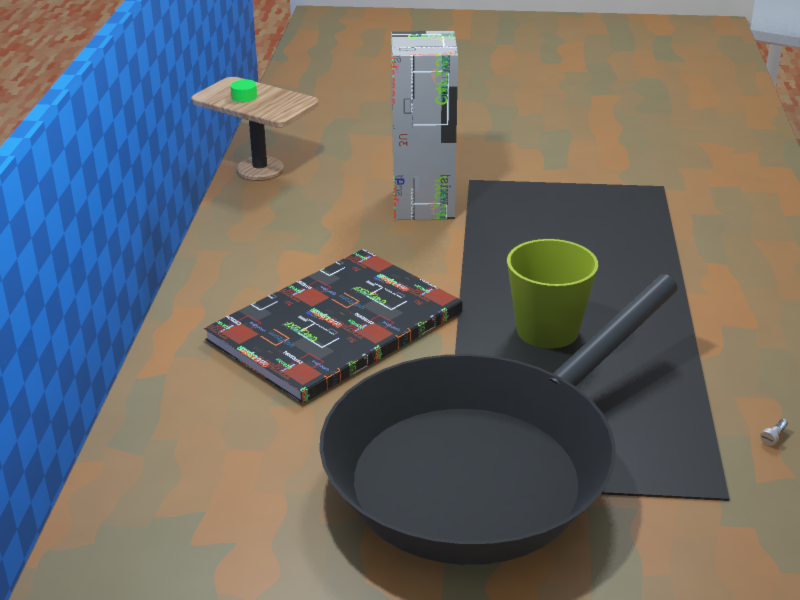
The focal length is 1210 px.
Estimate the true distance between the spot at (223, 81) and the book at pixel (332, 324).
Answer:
17.7 inches
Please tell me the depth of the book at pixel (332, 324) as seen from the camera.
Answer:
46.7 inches
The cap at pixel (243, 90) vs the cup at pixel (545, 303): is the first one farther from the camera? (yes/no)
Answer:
Yes
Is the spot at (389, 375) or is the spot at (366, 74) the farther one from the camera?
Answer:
The spot at (366, 74)
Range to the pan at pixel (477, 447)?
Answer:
41.0 inches
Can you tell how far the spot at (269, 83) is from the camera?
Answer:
68.3 inches
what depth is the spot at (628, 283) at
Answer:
50.0 inches
